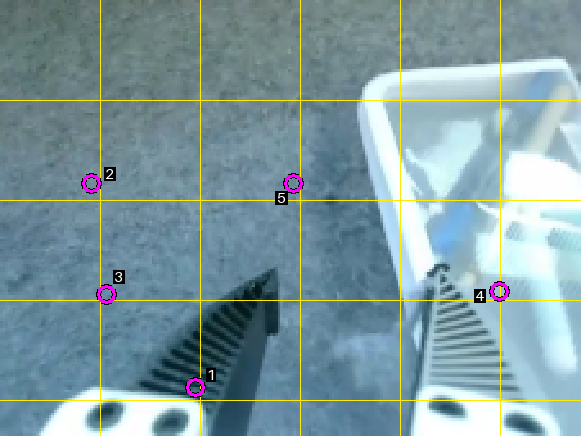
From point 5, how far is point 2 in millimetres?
About 126 mm apart.
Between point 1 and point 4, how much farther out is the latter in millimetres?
120 mm.
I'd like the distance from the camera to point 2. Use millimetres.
Looks like 256 mm.
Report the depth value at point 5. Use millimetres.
Depth: 250 mm.
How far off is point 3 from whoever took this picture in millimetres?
That's 223 mm.
